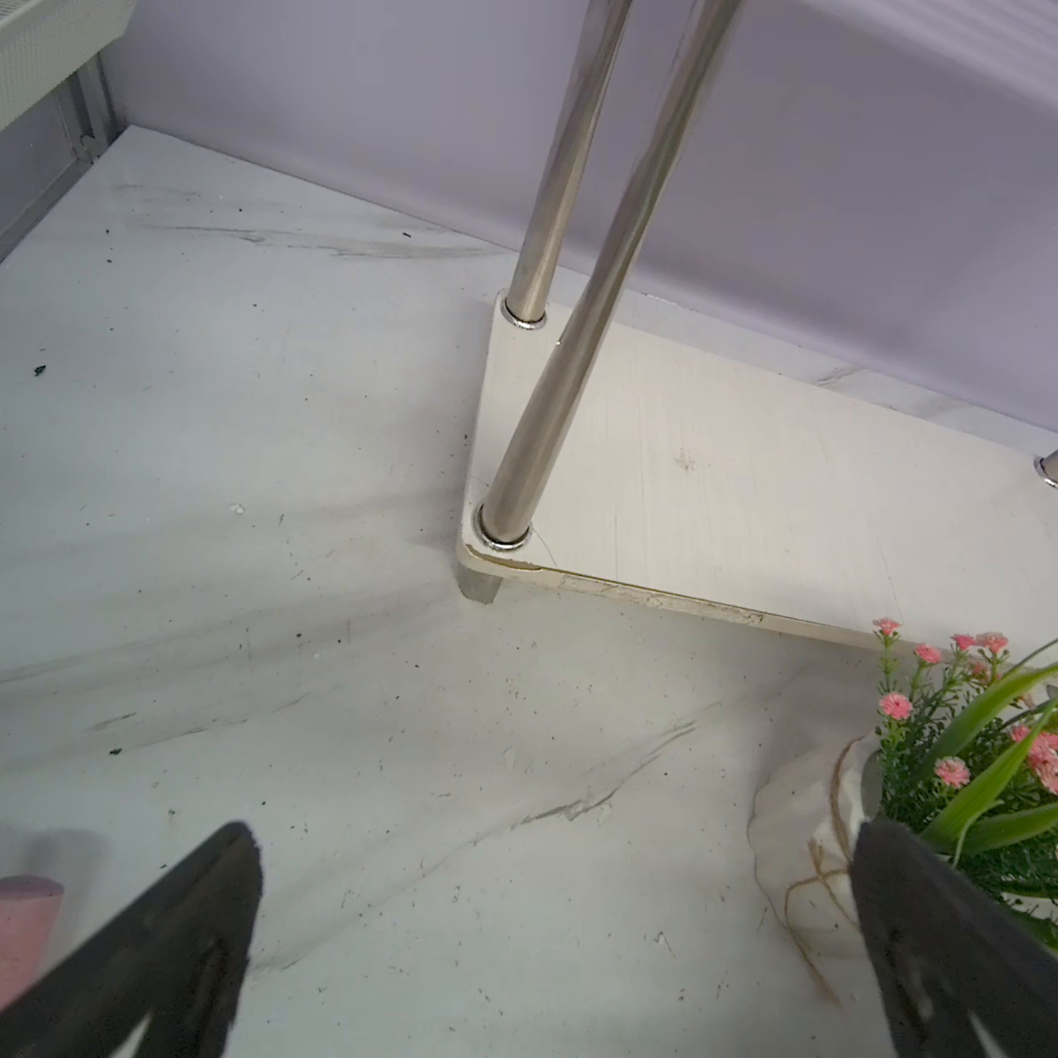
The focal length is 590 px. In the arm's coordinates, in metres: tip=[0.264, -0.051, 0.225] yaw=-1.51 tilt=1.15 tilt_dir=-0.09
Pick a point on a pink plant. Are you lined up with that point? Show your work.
Pink plant: at (954, 773)
Going straight down, the gripper lands at: (411, 951)
Gap right in the picture ≈ 0.171 m
Gap up in the picture ≈ 0.045 m
Picture right, in the arm's axes = (cos(yaw), sin(yaw)) = (cos(-1.51), sin(-1.51)) = (0.061, -0.998)
Picture up, in the arm's axes = (-sin(yaw), cos(yaw)) = (0.998, 0.061)
Move = gap right × picture right + gap up × picture up = 0.171 × (0.061, -0.998) + 0.045 × (0.998, 0.061) = (0.055, -0.168) m
Goal = tip + move = (0.264, -0.051) + (0.055, -0.168) = (0.319, -0.219) m
Distance to move = √(0.055² + (-0.168)²) = 0.177 m
Lined up (within 0.02 m)? 0.177 ≥ 0.02, so no
